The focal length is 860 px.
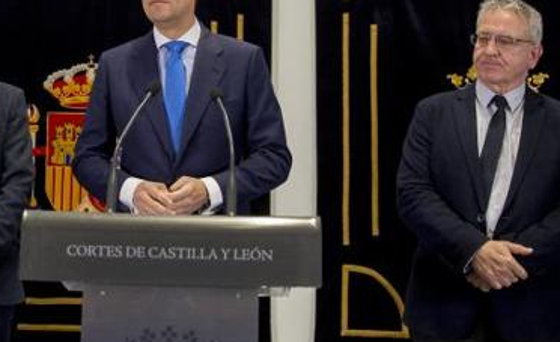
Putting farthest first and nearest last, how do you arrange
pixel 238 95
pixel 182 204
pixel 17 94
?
pixel 17 94, pixel 238 95, pixel 182 204

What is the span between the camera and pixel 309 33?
422 cm

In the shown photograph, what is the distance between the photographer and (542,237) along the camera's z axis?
2221 millimetres

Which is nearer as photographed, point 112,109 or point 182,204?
point 182,204

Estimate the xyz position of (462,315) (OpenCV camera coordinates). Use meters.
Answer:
(0.49, 0.39, 2.28)

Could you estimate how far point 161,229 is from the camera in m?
1.60

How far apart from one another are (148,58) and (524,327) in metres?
1.23

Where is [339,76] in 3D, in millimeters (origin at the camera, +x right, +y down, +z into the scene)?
(286, -457, 4136)

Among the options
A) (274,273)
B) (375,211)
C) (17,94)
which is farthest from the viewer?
(375,211)

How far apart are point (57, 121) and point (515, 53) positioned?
256 cm

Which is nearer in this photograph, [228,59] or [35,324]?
[228,59]

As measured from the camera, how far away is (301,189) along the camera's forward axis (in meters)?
4.21

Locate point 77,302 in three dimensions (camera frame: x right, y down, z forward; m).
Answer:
(-0.97, 0.63, 4.22)

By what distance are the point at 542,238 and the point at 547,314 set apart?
8.2 inches

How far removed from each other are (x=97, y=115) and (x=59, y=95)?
195 centimetres

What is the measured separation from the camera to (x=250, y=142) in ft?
7.69

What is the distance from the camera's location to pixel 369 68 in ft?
13.5

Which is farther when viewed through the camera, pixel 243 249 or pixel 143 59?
pixel 143 59

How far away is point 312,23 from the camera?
4.22 meters

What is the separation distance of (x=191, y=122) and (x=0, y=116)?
2.85ft

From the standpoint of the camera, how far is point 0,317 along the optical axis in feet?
8.92

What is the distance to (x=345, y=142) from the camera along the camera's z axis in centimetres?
413

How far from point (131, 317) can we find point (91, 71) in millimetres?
2698
